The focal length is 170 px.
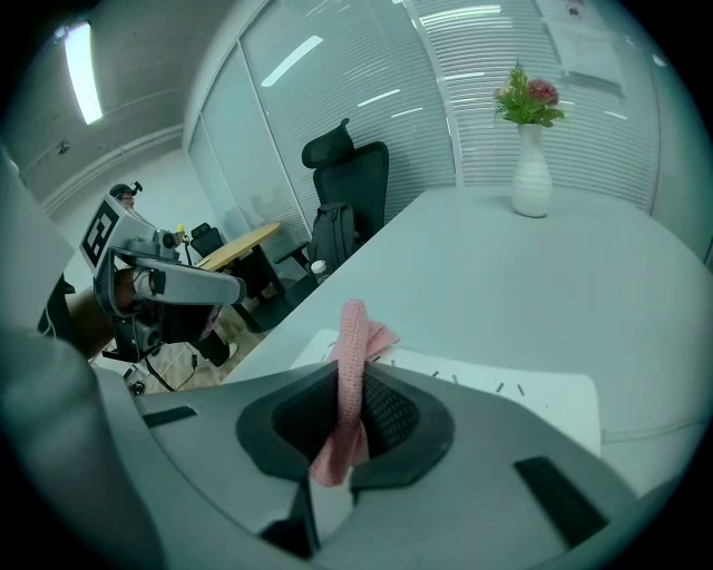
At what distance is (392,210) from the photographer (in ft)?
3.041

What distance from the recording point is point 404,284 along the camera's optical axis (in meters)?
0.222

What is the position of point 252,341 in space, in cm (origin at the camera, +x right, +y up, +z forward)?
(-92.0, -56.7, 135.6)

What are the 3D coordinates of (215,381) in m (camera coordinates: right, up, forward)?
(-1.165, -0.867, 1.057)

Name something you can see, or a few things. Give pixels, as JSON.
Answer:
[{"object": "ceiling light", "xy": [79, 66]}, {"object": "white vase", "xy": [531, 173]}]

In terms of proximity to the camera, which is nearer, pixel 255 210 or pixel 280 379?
pixel 280 379

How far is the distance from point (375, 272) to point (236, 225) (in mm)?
2671

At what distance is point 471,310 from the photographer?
0.154m

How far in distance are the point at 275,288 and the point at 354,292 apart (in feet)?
4.651

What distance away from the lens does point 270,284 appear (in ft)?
6.794

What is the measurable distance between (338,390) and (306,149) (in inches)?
41.20

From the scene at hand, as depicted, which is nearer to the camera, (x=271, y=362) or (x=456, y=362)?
(x=456, y=362)

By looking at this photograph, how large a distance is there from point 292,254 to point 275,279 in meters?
0.613

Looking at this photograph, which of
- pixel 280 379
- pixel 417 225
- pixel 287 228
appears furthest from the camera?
pixel 287 228

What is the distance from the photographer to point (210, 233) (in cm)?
237.0

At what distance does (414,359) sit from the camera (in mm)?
109

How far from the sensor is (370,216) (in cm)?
80.4

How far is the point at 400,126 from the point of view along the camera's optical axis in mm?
621
